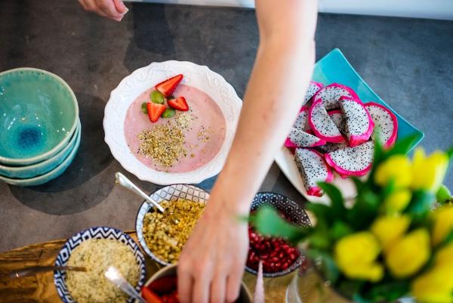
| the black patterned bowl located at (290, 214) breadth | 11.9 cm |
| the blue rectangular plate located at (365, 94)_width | 24.9 cm |
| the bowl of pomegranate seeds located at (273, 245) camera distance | 99.7 cm |
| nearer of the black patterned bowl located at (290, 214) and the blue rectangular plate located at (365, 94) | the black patterned bowl |
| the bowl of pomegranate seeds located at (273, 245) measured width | 11.7 cm |
